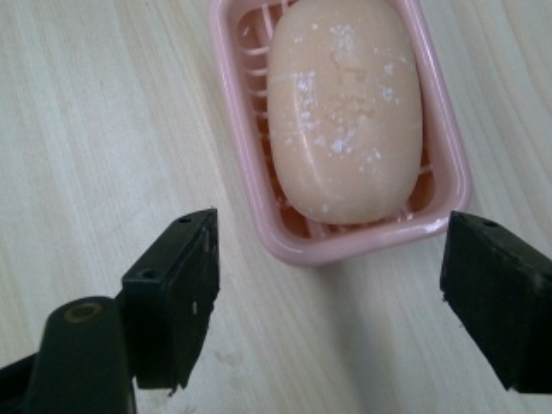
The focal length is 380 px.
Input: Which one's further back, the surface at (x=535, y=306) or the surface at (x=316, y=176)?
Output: The surface at (x=316, y=176) sits farther back.
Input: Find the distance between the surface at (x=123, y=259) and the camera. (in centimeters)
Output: Depth: 17.5 cm.
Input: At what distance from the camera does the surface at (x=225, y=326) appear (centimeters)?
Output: It's about 17.0 cm away.
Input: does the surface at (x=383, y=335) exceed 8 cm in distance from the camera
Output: yes
